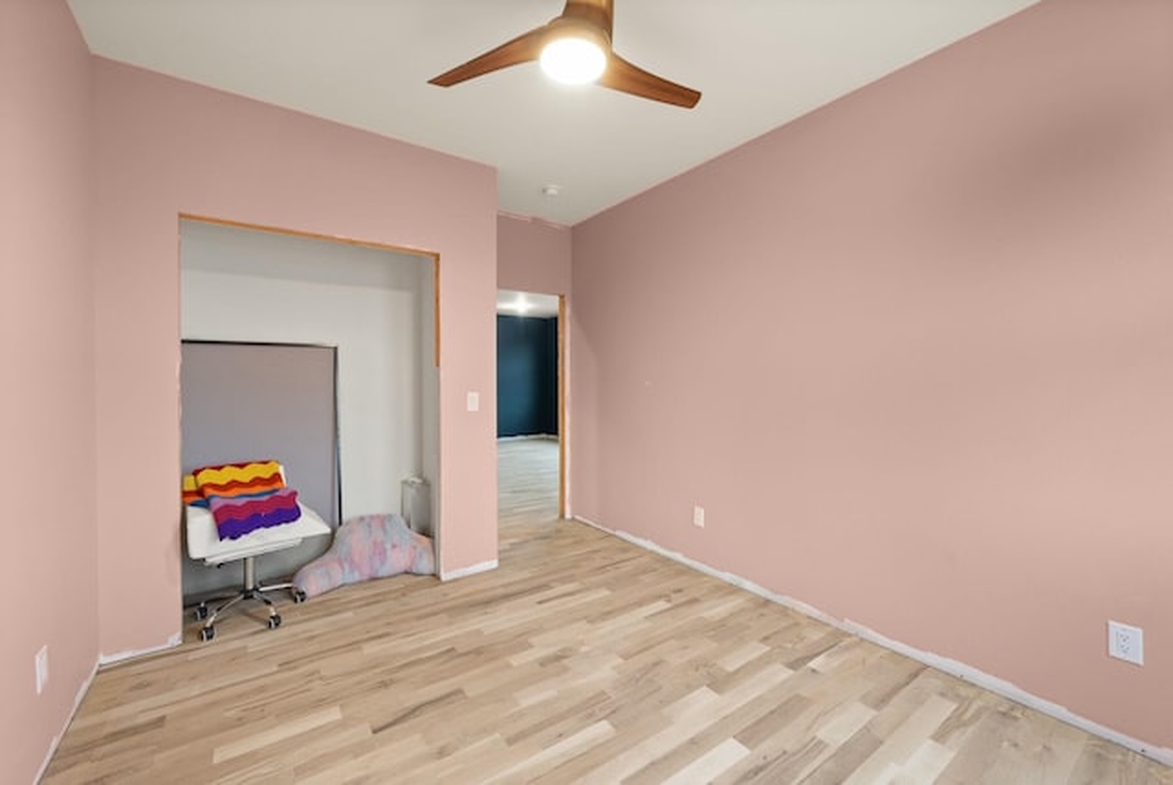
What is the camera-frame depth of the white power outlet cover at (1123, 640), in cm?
174.6
